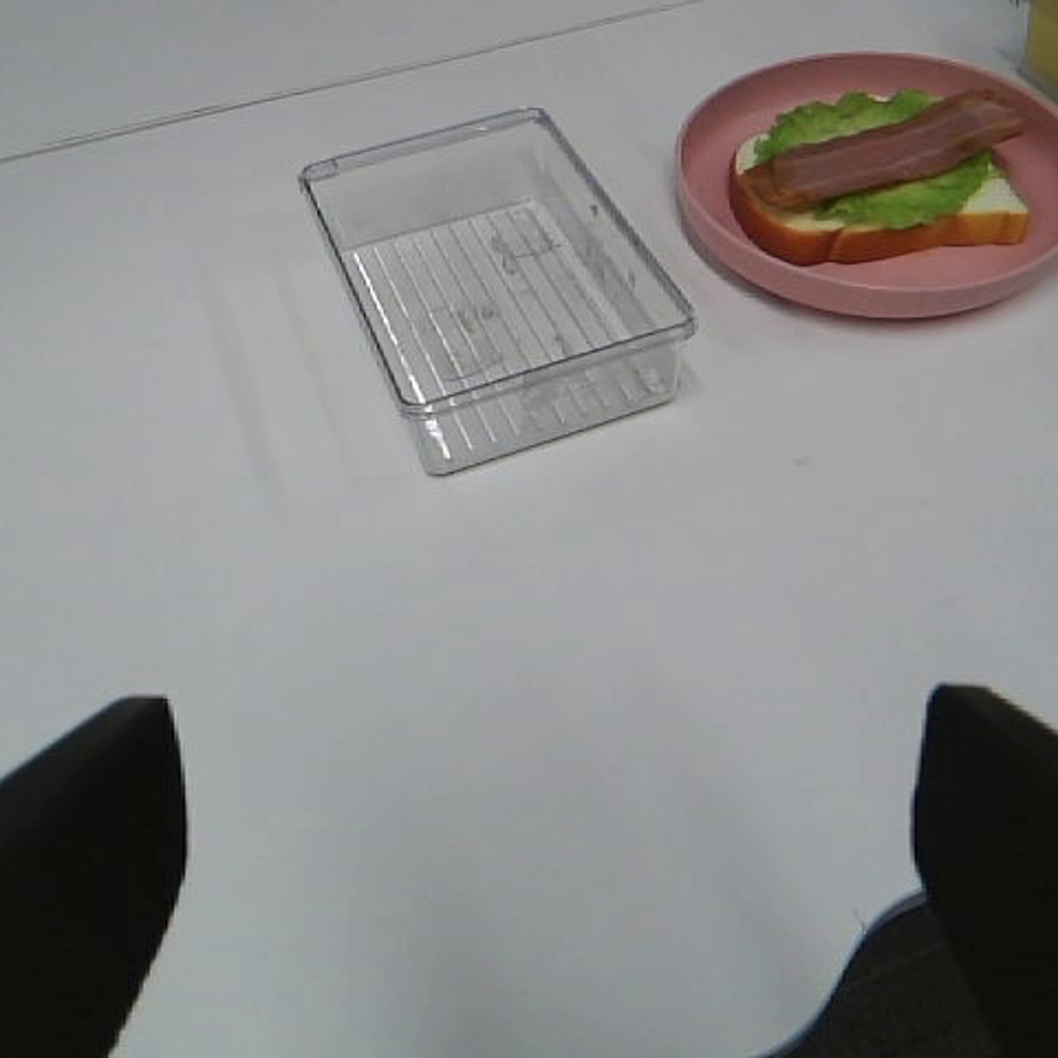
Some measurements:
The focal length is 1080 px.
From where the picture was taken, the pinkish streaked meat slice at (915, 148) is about 56 cm away.
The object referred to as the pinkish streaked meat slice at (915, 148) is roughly 15 cm long.
